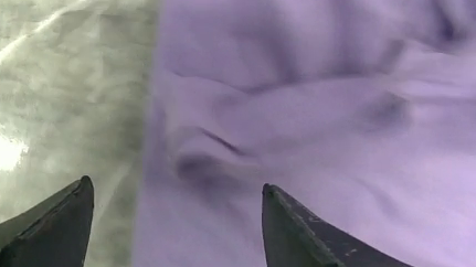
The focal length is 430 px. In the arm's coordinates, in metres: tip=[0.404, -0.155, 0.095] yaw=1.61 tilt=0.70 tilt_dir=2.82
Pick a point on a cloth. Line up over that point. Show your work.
Cloth: pixel (344, 60)
Going straight down, the gripper lands at: (144, 145)
Offset right in the picture ≈ 0.105 m
Offset up in the picture ≈ 0.041 m
Picture right, in the arm's axes = (cos(yaw), sin(yaw)) = (cos(1.61), sin(1.61)) = (-0.039, 0.999)
Picture up, in the arm's axes = (-sin(yaw), cos(yaw)) = (-0.999, -0.039)
Move = offset right · picture right + offset up · picture up = 0.105 · (-0.039, 0.999) + 0.041 · (-0.999, -0.039) = (-0.045, 0.103) m
Goal = tip + move = (0.404, -0.155) + (-0.045, 0.103) = (0.359, -0.052) m
Distance to move = √((-0.045)² + 0.103²) = 0.112 m
Already lined up (within 0.02 m)? 0.112 ≥ 0.02, so no
